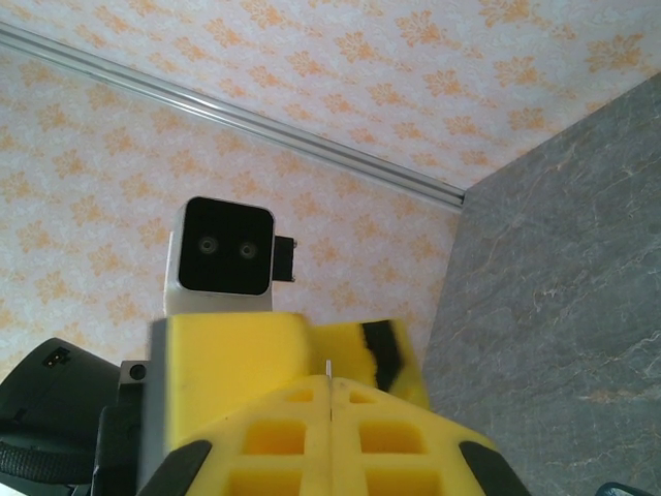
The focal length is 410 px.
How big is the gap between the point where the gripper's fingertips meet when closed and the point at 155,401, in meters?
0.050

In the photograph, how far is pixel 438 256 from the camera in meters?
0.810

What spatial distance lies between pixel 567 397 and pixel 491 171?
16.41 inches

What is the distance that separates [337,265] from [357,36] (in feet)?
1.343

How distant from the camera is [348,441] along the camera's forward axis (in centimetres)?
6.5

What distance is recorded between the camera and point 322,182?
0.799 metres

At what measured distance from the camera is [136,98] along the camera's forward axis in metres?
0.768

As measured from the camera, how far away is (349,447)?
0.063 m

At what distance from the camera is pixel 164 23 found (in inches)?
23.04

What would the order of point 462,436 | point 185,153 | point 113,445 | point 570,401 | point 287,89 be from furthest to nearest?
1. point 185,153
2. point 287,89
3. point 570,401
4. point 113,445
5. point 462,436

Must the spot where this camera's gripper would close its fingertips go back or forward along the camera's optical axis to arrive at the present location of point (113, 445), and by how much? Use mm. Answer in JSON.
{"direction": "forward", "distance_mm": 37}

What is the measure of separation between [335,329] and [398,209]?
705mm

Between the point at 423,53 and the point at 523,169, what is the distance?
22.4 centimetres

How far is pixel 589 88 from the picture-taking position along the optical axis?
1.483 ft

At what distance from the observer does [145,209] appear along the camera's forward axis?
2.421ft

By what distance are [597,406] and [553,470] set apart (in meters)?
0.074

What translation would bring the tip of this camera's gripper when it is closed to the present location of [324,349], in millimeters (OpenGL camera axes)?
(-3, 3, -31)

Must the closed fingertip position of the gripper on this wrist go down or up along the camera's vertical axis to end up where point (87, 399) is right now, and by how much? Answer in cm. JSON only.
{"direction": "down", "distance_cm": 3.9}

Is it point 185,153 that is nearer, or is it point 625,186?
point 625,186

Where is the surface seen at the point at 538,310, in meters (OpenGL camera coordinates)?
(0.224, -0.072, -0.442)

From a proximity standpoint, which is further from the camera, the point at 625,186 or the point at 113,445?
the point at 625,186

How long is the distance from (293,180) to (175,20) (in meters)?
0.328

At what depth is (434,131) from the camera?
644mm

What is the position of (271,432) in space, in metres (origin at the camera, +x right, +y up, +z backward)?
(-0.011, -0.034, -0.073)

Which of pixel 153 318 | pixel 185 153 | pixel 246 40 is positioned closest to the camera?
pixel 246 40

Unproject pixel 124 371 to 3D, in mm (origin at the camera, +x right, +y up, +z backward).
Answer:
(-80, -48, -152)

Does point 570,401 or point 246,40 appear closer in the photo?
point 570,401
